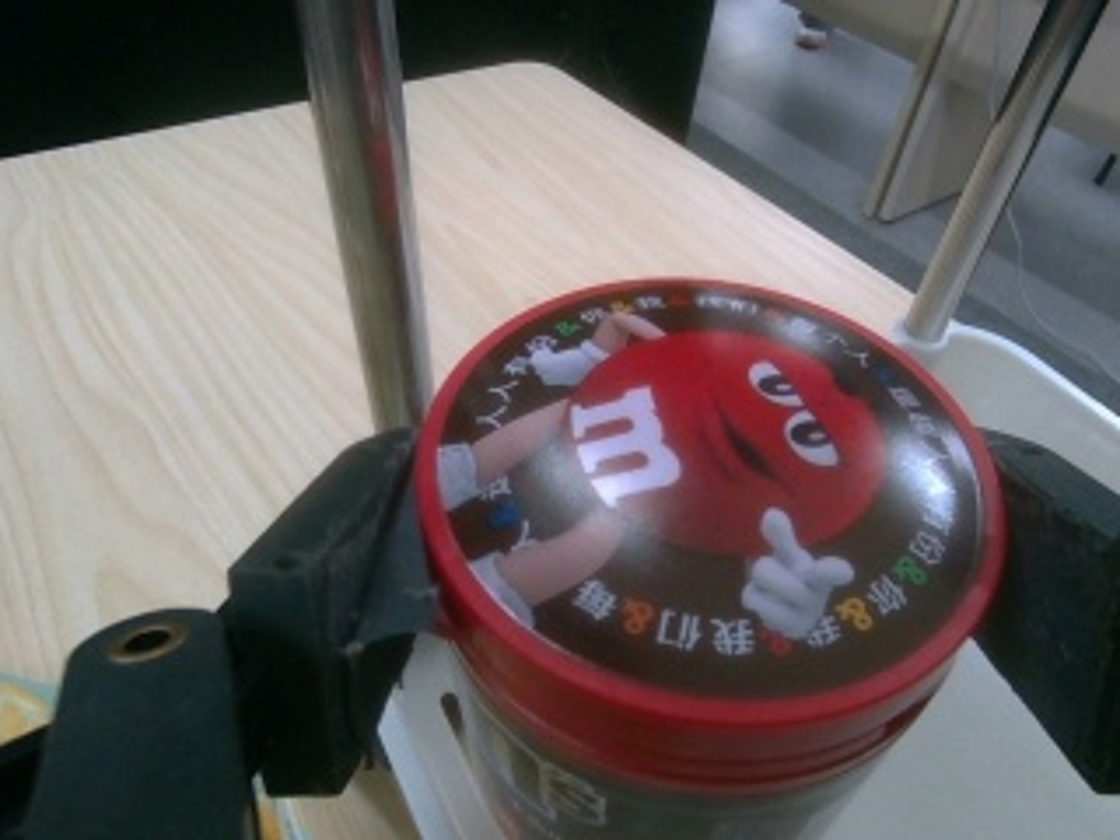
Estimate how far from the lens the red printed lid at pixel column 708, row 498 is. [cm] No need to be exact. Close to 8 centimetres.
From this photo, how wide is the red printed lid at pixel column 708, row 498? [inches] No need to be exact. I'd put it at 2 inches.
